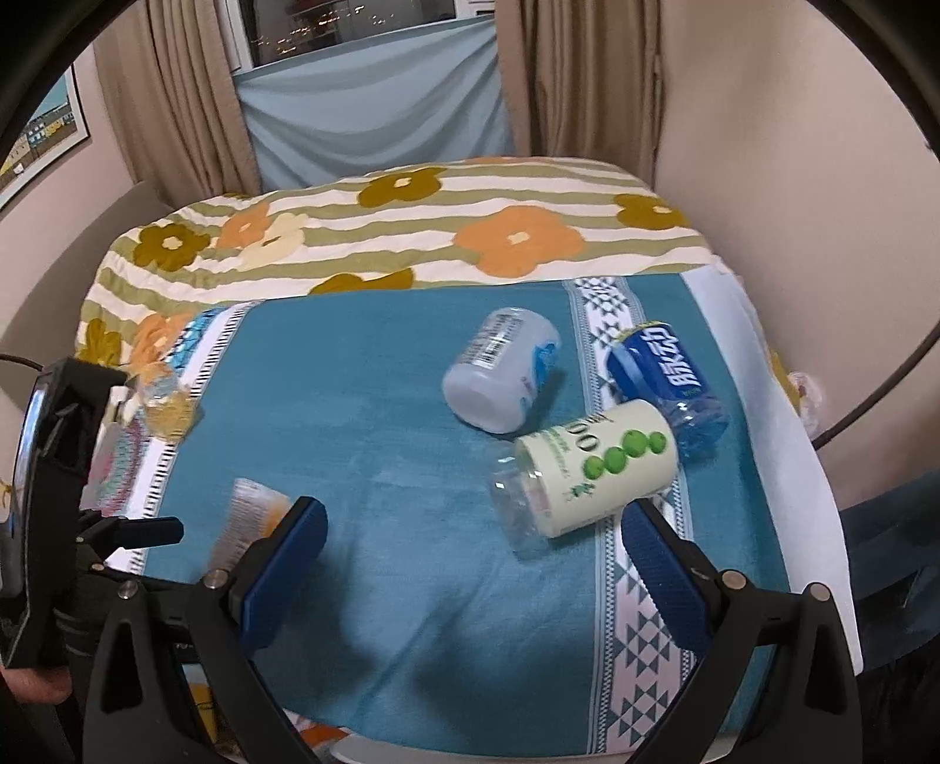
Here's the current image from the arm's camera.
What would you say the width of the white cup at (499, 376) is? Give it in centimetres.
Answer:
About 5.7 cm.
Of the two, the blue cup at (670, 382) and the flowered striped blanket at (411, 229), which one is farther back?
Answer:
The flowered striped blanket.
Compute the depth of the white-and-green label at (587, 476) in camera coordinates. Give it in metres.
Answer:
About 0.176 m.
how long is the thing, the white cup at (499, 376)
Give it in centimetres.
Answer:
About 9.1 cm.
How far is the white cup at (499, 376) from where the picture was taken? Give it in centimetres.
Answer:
About 22.0 cm.
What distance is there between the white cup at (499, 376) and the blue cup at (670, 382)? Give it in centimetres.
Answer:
About 10.9 cm.
